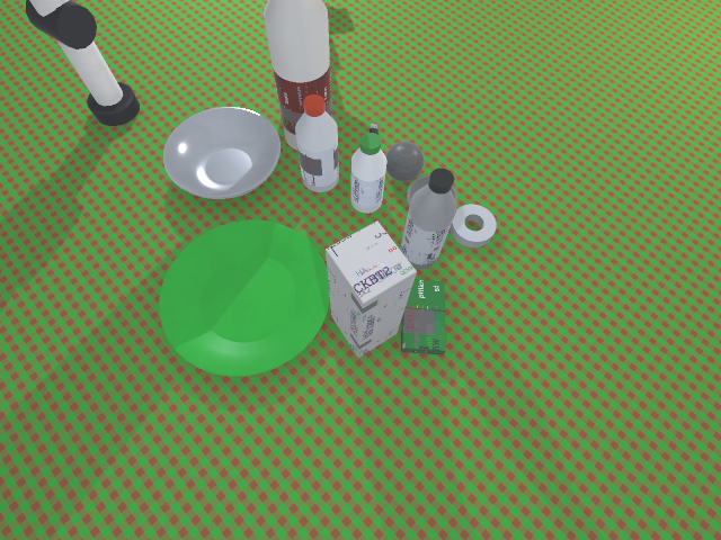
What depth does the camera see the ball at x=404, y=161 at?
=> Around 28.6 inches
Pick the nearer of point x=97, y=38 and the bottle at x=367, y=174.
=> The bottle at x=367, y=174
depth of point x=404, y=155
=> Around 28.5 inches
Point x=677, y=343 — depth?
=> Around 26.2 inches
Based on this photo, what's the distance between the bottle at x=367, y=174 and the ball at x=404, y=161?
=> Around 3.8 inches
